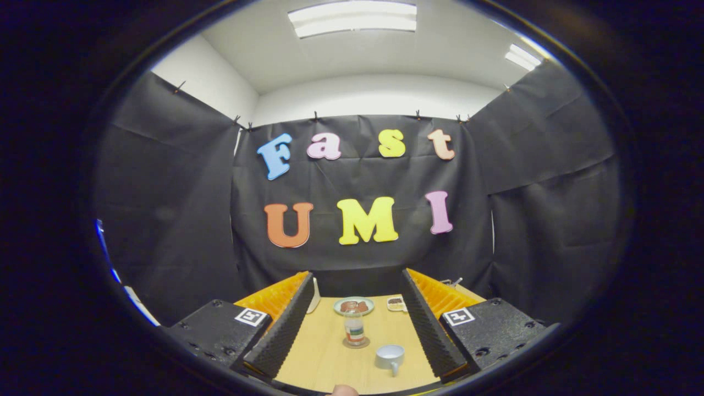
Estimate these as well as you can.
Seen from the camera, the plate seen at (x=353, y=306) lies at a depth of 75.0 cm.
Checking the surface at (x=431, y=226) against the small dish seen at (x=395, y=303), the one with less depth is the small dish seen at (x=395, y=303).
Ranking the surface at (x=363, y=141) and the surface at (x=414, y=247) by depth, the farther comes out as the surface at (x=363, y=141).
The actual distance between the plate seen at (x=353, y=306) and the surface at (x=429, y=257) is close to 56.1 cm.
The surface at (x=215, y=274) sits 74.0 cm from the camera.
